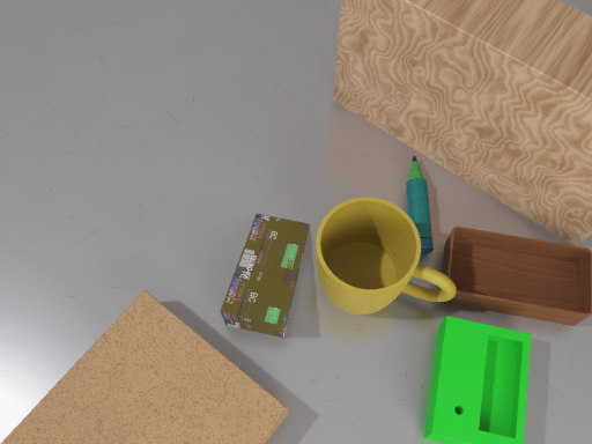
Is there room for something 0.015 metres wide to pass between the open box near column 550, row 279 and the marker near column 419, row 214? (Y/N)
N
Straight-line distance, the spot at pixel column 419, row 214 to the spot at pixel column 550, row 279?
approx. 0.121 metres
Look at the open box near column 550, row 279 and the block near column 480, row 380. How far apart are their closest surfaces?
approx. 0.020 metres
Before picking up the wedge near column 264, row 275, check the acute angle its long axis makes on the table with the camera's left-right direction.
approx. 78 degrees
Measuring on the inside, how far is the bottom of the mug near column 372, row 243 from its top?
approx. 0.068 metres
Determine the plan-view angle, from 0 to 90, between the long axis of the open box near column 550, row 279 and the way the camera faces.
approx. 79 degrees
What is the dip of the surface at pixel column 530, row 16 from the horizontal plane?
approx. 0 degrees
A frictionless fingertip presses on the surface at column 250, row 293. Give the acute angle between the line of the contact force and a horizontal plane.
approx. 69 degrees
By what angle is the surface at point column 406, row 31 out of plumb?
approx. 0 degrees
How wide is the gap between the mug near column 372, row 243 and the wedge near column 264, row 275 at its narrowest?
approx. 0.015 metres
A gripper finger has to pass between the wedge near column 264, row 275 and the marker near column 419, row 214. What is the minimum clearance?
approx. 0.084 metres
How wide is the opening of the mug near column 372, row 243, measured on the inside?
approx. 0.070 metres
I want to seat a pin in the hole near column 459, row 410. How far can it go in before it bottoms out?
approx. 0.012 metres
